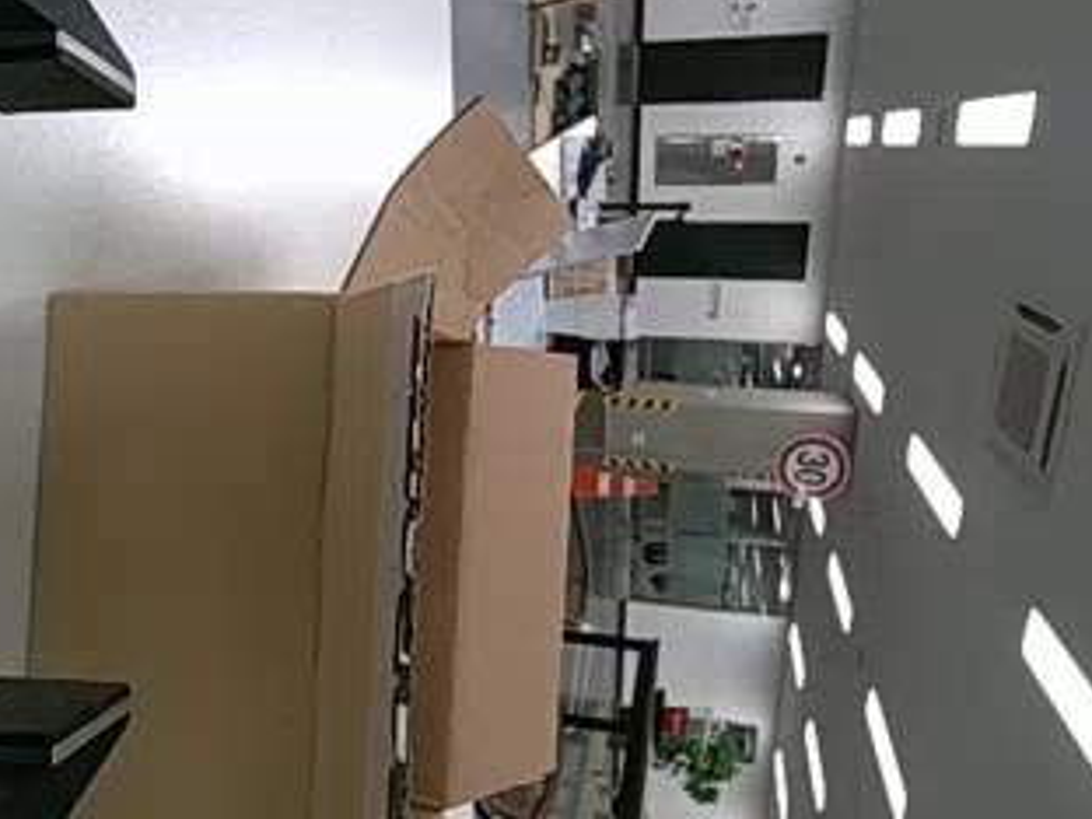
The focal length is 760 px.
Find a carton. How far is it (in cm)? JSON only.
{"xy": [306, 474], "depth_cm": 27.6}
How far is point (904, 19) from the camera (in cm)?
684.2
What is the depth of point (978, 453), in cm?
456.5
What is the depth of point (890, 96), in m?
7.255
